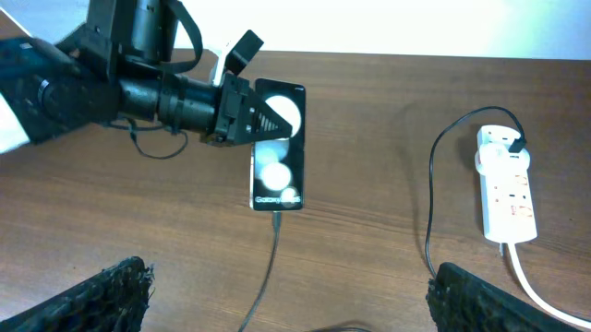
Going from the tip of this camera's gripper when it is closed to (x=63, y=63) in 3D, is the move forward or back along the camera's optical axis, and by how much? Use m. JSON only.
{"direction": "forward", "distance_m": 0.127}

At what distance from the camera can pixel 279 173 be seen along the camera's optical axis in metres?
0.37

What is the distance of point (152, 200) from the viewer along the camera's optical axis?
0.58 meters

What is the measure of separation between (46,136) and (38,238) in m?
0.49

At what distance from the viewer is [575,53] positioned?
0.61 meters

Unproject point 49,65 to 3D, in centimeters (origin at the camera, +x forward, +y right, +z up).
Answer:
(21.5, -17.7, 7.3)

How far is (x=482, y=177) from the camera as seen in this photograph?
50.1 cm

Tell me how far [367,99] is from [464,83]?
20.5cm

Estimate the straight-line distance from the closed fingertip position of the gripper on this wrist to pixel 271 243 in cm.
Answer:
43.0

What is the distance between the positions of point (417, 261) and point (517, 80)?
444 mm

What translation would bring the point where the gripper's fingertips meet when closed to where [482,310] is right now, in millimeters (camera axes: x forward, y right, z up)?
(-23, 46, 0)

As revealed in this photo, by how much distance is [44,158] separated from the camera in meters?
0.68

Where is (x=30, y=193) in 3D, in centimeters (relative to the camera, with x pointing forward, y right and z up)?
(63.3, -55.9, -5.9)

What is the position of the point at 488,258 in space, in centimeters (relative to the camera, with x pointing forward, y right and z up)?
(45.4, 30.0, -14.3)

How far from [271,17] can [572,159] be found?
64.1 cm

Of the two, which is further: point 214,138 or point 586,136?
point 586,136

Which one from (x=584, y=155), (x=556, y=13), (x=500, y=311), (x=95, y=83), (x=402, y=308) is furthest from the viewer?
(x=556, y=13)

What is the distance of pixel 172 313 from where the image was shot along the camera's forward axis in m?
0.48

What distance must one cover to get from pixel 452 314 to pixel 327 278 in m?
0.41

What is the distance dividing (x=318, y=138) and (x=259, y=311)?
0.33m

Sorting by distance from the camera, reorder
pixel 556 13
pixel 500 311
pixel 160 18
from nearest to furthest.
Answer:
1. pixel 500 311
2. pixel 160 18
3. pixel 556 13

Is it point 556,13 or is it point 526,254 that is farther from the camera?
point 556,13

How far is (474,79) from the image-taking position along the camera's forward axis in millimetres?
626

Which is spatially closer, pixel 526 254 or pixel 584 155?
pixel 526 254

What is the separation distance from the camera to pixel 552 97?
580 mm

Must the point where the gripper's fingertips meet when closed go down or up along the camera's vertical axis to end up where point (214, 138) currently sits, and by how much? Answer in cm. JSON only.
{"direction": "up", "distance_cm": 6.4}

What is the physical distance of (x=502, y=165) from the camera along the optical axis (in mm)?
468
